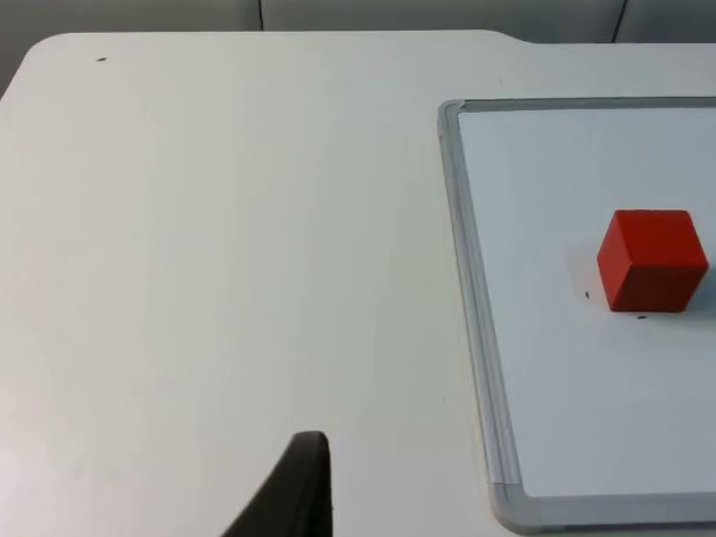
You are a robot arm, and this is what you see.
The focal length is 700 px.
Q1. In this picture, how far from the camera is point (262, 50)?
a: 2.253 m
b: 1.545 m
c: 0.726 m
d: 1.059 m
A1. c

Q2. For the log: distance between the bare white tabletop @ (222, 246) and point (518, 167)?
a: 0.254 m
b: 0.428 m
c: 0.722 m
A2. a

Q3. Of point (524, 437) and the bare white tabletop @ (222, 246), which one is farther from the camera?
a: point (524, 437)
b: the bare white tabletop @ (222, 246)
A3. b

